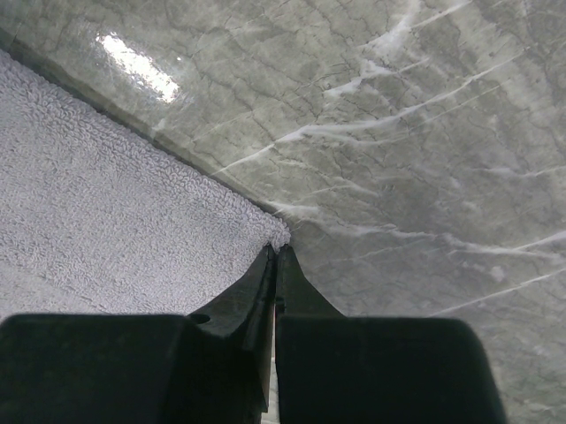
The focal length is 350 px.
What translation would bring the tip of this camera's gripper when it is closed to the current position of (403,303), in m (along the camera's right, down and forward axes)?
(0.059, 0.025, 0.014)

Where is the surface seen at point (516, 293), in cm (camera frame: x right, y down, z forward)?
(10.4, 3.8, 15.8)

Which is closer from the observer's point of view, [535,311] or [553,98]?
[553,98]

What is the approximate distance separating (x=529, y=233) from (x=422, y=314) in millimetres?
59

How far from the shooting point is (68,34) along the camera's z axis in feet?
0.373

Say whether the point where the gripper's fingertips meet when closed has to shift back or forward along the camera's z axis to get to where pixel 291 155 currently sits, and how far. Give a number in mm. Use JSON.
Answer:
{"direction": "back", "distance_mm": 18}

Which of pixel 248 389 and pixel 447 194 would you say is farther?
pixel 447 194

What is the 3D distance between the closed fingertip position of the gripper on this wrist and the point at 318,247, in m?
0.018

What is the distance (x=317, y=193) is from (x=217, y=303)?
0.067 m

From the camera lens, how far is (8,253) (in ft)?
0.501

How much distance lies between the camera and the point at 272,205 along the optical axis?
0.141 metres

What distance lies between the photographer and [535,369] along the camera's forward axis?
182mm

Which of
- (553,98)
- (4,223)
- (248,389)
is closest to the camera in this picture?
(248,389)

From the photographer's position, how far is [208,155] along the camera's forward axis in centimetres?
13.2

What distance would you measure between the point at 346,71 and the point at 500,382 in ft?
0.607

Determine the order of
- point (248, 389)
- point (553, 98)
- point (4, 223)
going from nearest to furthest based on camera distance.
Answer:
1. point (248, 389)
2. point (553, 98)
3. point (4, 223)

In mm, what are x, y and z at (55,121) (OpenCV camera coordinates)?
(-86, -32, 126)

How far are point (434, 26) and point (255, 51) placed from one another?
0.058 metres

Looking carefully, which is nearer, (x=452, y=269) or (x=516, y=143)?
(x=516, y=143)

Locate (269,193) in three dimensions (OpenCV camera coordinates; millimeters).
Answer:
(-8, -7, 138)

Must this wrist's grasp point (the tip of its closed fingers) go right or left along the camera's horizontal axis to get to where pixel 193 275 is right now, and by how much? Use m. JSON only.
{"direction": "left", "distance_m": 0.038}

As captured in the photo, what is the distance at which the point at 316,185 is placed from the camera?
0.136m

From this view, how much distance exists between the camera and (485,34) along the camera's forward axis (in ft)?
0.360

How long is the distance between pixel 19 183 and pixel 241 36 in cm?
10.6

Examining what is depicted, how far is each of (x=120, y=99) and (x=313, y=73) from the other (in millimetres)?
69

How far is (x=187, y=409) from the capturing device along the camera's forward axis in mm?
36

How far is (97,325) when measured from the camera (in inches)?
1.31
